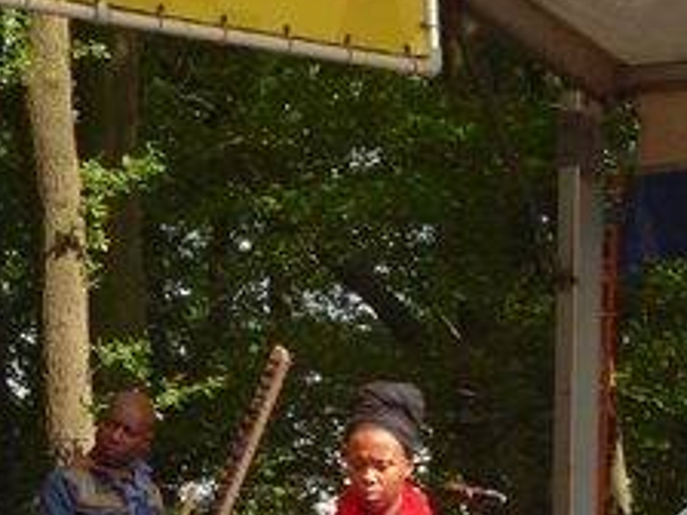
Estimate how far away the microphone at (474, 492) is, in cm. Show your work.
Edges: (441, 488), (507, 501)
Actual size across the view: about 17.3 cm
Size in the image = sqrt((507 - 441)^2 + (501 - 488)^2) = 67 px
Focal length: about 6660 px
Depth = focal length * actual size / size in the image = 6660 * 17.3 / 67 = 1719.7 cm
